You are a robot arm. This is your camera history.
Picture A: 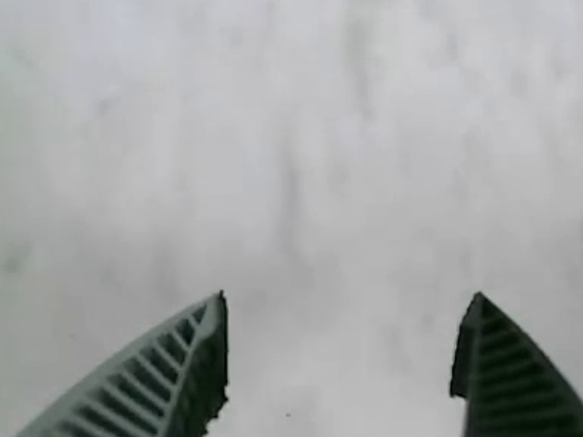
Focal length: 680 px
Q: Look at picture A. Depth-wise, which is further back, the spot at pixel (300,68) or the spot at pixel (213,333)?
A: spot at pixel (300,68)
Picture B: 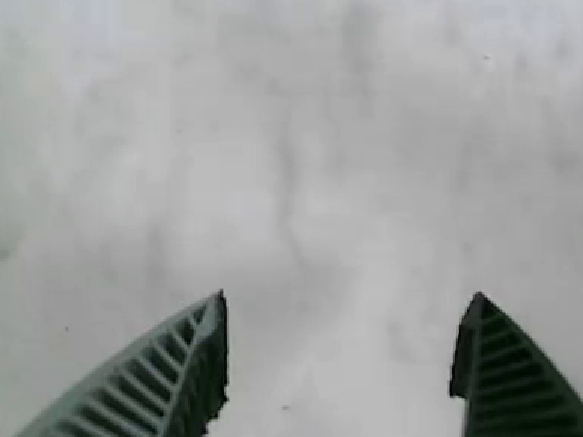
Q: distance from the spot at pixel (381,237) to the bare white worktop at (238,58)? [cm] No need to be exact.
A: 6
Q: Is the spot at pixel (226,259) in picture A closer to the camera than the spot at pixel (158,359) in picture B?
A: no
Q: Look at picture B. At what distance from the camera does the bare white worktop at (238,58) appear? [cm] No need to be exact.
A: 18
